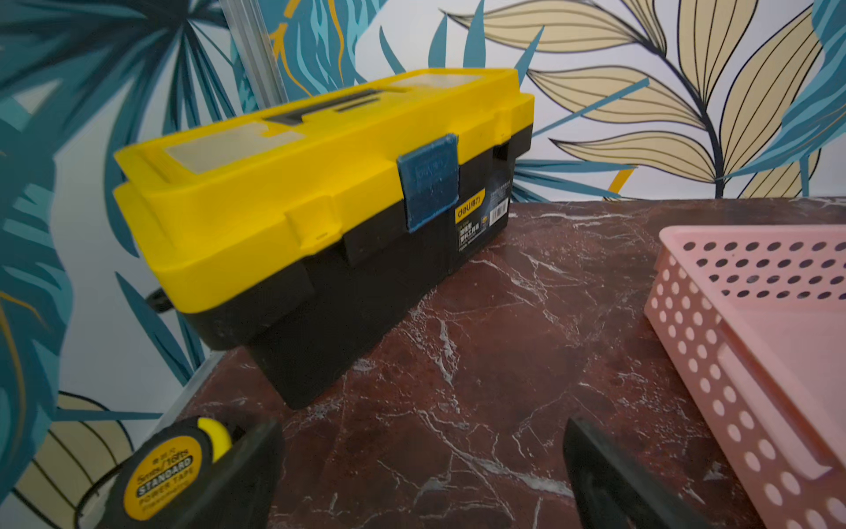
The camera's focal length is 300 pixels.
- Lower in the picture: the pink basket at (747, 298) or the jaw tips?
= The jaw tips
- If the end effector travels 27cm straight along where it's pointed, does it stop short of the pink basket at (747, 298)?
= No
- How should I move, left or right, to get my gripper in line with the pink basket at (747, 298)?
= right
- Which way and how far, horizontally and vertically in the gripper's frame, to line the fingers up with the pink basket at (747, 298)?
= Right: 28.8cm and down: 5.6cm
